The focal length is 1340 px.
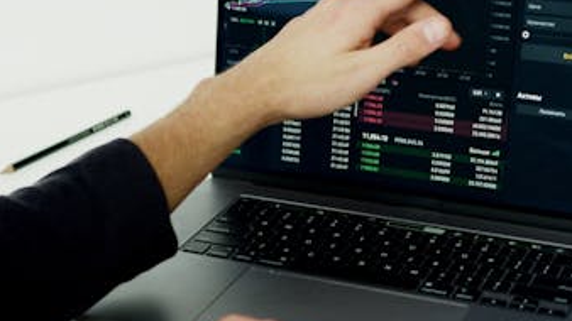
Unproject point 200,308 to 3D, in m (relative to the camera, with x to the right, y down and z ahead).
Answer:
(-0.07, 0.12, 1.13)

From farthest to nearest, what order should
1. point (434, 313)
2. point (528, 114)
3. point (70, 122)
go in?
point (70, 122)
point (528, 114)
point (434, 313)

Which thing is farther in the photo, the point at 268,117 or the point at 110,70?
the point at 110,70

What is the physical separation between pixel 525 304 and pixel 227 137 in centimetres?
30

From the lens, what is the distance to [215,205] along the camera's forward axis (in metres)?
1.37

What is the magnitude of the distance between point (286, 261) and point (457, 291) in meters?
0.16

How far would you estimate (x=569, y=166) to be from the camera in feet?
4.33

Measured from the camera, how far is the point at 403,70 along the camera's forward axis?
4.47 feet

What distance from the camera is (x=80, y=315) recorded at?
1097mm

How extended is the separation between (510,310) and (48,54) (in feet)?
3.00

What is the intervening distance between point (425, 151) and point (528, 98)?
118mm

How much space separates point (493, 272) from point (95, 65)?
87 cm

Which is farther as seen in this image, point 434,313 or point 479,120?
point 479,120

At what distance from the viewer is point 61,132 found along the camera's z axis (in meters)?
1.59

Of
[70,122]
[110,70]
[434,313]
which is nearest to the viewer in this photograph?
[434,313]

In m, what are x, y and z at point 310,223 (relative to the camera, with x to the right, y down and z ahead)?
(0.02, 0.06, 1.30)

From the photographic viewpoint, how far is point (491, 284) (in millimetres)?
1177

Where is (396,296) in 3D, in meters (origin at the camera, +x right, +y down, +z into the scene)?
(0.09, 0.12, 1.15)

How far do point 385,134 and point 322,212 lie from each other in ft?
0.37

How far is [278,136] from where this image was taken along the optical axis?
1.42 m

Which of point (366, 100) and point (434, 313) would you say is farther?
point (366, 100)

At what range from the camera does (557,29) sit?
1.29 meters

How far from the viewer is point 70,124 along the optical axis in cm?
163
